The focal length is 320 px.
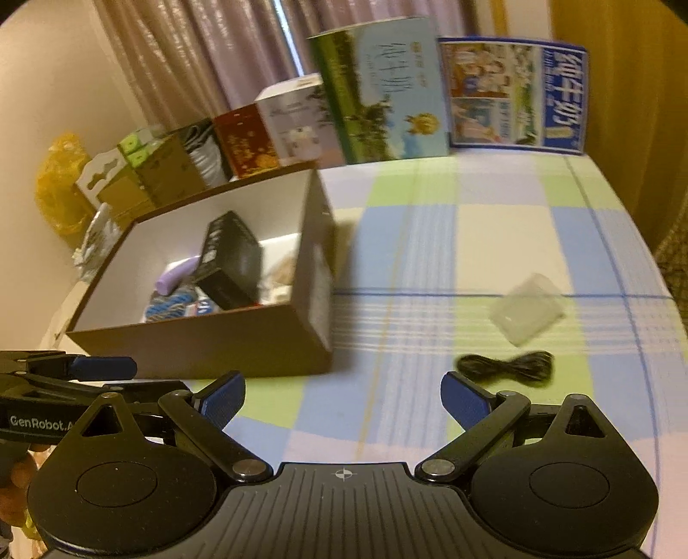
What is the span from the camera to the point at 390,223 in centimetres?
45.2

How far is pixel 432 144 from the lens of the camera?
52.6cm

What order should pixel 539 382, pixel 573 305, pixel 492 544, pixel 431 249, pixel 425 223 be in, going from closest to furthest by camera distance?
1. pixel 492 544
2. pixel 539 382
3. pixel 573 305
4. pixel 431 249
5. pixel 425 223

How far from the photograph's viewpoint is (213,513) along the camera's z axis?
0.043 m

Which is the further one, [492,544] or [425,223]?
[425,223]

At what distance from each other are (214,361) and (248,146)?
1.570ft

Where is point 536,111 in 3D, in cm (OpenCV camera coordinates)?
(35.0, -33.8, 43.1)

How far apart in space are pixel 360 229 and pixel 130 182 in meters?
0.996

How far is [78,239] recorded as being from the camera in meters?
1.172

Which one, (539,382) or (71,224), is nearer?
(539,382)

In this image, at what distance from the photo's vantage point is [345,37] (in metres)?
0.387

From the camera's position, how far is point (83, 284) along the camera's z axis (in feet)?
4.080

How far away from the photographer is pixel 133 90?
4.201ft

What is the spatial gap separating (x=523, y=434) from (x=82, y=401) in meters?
0.163

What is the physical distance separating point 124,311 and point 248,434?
0.302 meters

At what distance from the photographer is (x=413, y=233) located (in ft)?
1.400

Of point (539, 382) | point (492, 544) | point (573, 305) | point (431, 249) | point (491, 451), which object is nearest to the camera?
point (492, 544)

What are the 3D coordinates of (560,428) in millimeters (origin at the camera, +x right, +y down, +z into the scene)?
(54, 33, 62)

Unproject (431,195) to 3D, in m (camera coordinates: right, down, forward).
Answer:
(0.139, -0.162, 0.474)

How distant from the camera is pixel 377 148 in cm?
55.4

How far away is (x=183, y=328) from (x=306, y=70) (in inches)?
54.49

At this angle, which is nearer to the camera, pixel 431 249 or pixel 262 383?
pixel 262 383

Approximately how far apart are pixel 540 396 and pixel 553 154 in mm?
487
